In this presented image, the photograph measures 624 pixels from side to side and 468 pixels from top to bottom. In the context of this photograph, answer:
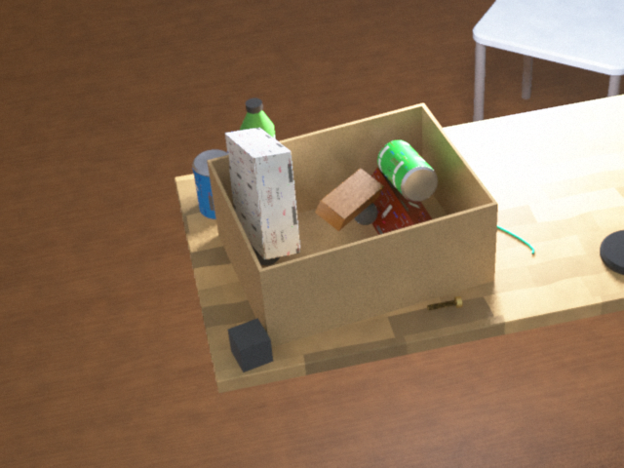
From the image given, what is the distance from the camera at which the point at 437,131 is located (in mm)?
2111

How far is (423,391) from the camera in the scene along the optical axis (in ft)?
9.731

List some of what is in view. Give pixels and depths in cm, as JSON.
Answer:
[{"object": "cube", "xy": [251, 345], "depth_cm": 190.6}, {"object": "bolt", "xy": [447, 303], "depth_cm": 200.2}]

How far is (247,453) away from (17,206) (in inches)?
47.03

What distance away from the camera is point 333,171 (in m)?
2.178

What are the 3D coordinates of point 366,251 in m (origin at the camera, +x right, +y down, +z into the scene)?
(0.085, 0.027, 1.908)

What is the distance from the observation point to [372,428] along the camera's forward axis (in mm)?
2890

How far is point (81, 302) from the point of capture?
3.276m

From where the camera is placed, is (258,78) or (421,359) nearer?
(421,359)

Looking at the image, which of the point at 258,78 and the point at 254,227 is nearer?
the point at 254,227

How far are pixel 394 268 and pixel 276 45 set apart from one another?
2.328 meters

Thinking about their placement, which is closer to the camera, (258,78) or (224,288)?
(224,288)

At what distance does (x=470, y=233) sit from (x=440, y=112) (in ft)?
6.211

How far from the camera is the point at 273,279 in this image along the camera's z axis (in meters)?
1.878

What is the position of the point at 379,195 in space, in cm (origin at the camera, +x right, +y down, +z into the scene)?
(11.8, -6.7, 211.4)

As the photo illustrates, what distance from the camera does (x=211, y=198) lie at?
2.180 m

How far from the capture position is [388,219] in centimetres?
207.7

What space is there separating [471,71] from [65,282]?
4.926 feet
